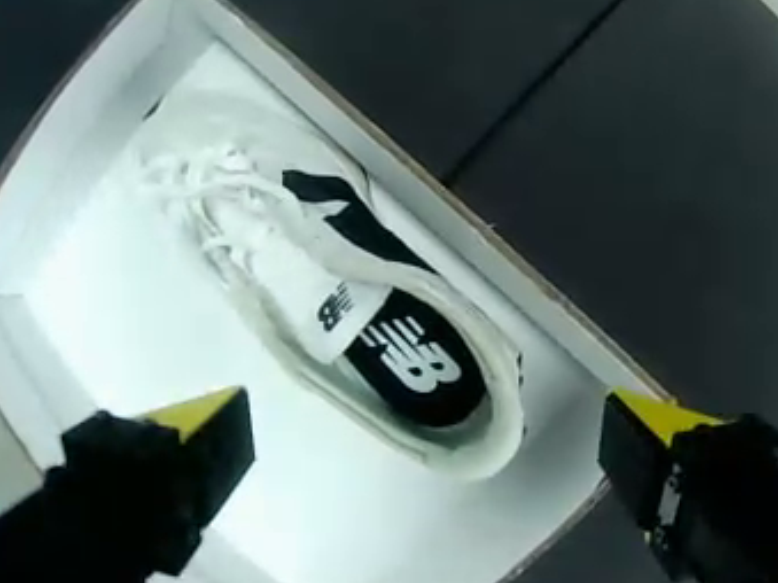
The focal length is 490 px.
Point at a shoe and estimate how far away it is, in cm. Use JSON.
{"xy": [361, 320], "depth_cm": 22.4}
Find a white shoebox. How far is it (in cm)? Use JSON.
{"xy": [343, 554], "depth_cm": 28.9}
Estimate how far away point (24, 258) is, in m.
0.29
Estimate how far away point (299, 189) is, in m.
0.25
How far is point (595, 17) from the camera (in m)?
0.33
